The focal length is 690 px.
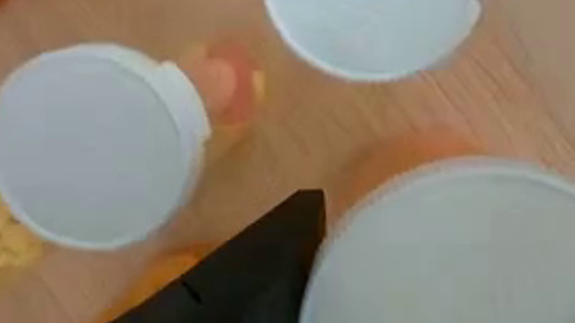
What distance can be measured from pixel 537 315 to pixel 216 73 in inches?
3.71

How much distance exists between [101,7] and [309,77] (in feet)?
0.152

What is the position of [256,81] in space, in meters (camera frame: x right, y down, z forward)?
(-0.006, -0.017, 0.150)

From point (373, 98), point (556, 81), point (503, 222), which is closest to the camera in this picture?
point (503, 222)

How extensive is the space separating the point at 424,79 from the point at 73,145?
0.077 m

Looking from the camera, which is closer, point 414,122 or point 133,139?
point 133,139

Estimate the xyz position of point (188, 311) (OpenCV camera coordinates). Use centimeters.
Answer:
(-0.9, 1.4, 7.0)

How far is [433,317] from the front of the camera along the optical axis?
0.078 m

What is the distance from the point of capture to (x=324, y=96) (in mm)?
148

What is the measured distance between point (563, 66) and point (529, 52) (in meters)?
0.010

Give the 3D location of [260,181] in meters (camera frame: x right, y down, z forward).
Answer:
(-0.005, 0.004, 0.156)

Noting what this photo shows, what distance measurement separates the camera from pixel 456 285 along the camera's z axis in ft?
0.253

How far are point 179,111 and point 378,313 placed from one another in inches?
1.45

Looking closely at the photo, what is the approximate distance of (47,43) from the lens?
15.7 cm

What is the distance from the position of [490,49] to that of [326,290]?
0.082m

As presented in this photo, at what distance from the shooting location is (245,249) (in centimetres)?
8.5

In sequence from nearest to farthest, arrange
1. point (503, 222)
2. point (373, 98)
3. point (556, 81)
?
point (503, 222) < point (373, 98) < point (556, 81)

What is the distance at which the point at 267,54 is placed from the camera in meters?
0.148

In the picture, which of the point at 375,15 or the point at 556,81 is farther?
the point at 556,81

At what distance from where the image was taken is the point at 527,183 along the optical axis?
0.243 feet

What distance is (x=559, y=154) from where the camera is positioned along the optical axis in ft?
0.592

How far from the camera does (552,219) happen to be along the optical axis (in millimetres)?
74
